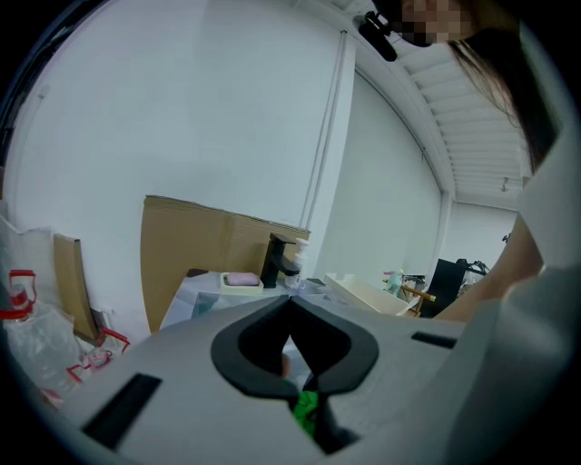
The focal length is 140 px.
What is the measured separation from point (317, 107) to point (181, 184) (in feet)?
2.203

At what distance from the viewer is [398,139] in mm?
1103

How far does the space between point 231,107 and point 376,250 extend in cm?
145.4

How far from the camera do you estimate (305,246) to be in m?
0.425

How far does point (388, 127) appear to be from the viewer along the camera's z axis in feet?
3.339

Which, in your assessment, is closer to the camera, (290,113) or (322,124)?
(290,113)

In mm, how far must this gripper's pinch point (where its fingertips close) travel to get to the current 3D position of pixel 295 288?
338

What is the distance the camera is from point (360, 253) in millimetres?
1070

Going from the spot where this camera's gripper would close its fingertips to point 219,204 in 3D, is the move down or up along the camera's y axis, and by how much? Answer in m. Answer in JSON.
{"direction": "up", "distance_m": 0.138}

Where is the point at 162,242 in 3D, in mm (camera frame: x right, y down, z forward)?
(-416, 44, 354)

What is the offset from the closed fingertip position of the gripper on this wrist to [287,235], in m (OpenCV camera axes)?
(-0.017, -0.031, 0.406)

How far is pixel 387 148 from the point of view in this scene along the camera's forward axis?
3.376ft

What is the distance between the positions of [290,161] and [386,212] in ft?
3.646

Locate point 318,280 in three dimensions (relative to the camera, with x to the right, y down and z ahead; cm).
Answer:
(12.5, 22.2, 57.2)

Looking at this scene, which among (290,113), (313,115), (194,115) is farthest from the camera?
(313,115)

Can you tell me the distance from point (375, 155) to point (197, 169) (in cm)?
126.2

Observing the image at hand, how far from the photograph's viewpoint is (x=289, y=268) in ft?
1.037

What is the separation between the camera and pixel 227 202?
1.449 ft

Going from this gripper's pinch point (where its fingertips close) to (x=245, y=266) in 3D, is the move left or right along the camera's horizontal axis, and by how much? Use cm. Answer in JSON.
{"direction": "left", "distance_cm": 16.6}

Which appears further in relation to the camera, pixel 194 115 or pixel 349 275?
pixel 349 275

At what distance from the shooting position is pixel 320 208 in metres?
0.569

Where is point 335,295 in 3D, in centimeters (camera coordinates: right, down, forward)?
(16.8, 24.2, 45.8)

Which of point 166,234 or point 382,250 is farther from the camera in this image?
point 382,250

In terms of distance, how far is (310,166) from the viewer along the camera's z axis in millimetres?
552

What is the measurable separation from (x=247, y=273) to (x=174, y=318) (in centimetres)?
23.4

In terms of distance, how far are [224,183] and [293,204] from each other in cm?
27.2

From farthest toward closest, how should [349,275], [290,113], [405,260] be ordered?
[405,260]
[349,275]
[290,113]
